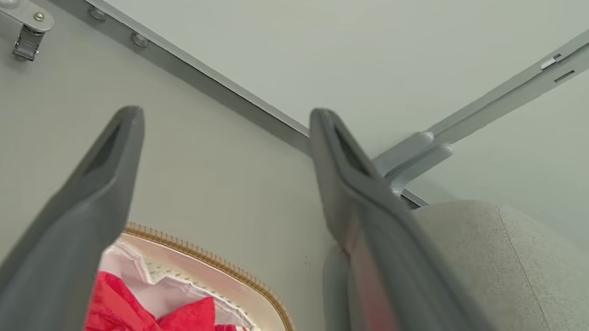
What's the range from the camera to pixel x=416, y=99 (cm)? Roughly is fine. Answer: 84 cm
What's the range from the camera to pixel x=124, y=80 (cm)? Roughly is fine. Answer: 70 cm
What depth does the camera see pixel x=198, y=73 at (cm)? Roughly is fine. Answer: 85 cm
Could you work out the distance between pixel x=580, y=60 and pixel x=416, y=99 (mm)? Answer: 274 mm
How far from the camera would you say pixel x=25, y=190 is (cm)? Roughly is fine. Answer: 50 cm
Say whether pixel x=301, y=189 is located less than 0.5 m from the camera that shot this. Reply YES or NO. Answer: NO
